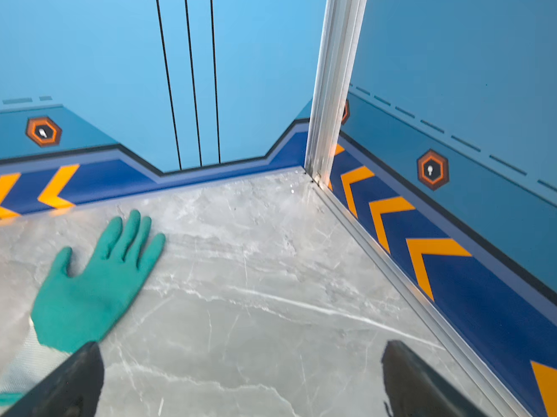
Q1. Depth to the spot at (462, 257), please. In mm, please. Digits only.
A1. 362

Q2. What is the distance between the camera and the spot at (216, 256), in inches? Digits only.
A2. 14.6

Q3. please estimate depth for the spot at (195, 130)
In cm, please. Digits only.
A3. 46.3

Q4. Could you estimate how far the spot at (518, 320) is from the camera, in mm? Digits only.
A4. 322

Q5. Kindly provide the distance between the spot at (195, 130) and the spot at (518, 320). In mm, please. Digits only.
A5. 465

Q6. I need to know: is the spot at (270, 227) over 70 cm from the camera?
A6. no

